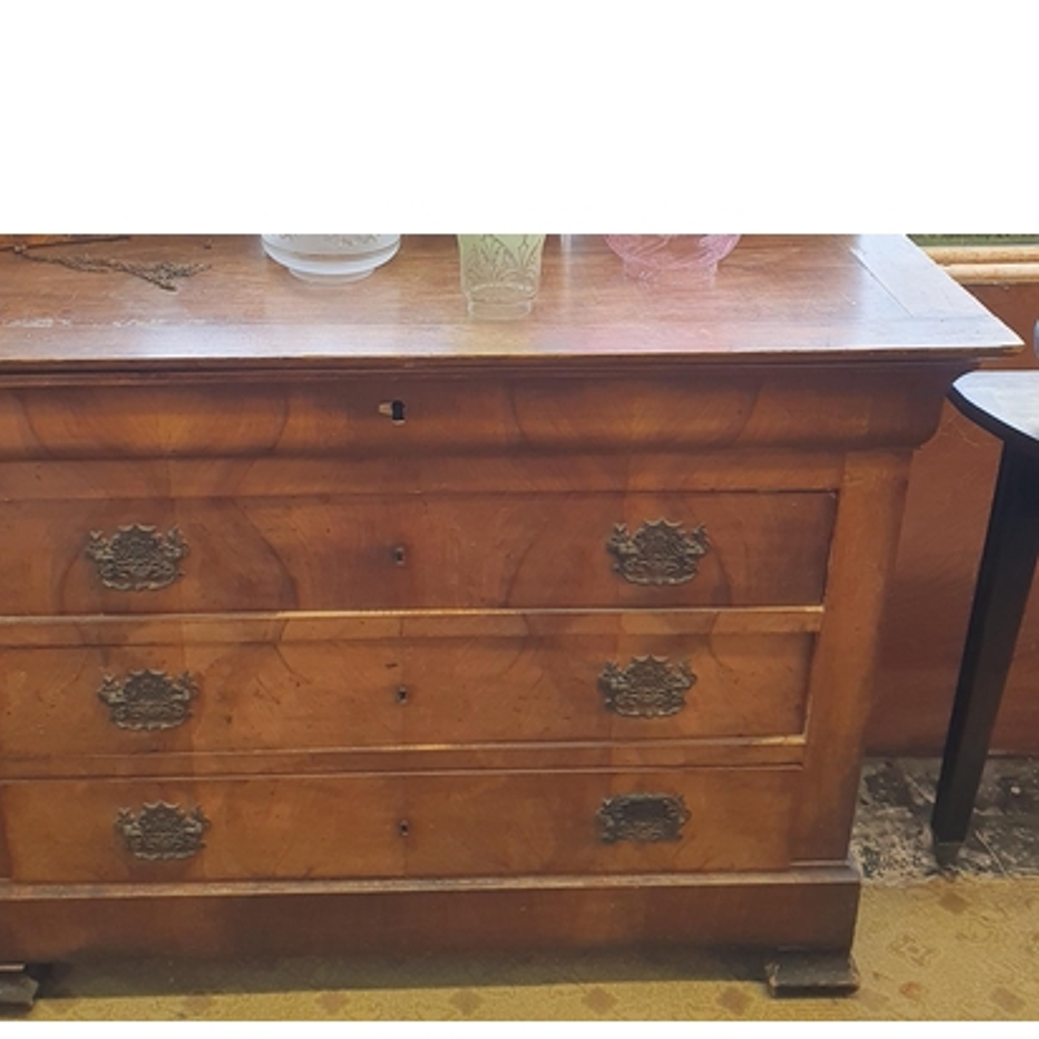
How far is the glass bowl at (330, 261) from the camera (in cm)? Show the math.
Edge pixels: (262, 248), (399, 248)
True size ≈ 15.8 cm
Size in the image = 399 - 262 = 137 px
Focal length ≈ 1390 px
Depth = focal length · true size / size in the image = 1390 · 15.8 / 137 = 160.3 cm
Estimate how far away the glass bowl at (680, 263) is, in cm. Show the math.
Edge pixels: (605, 240), (740, 239)
True size ≈ 15.6 cm
Size in the image = √((740 - 605)² + (240 - 239)²) = 135 px
Depth = focal length · true size / size in the image = 1390 · 15.6 / 135 = 160.6 cm
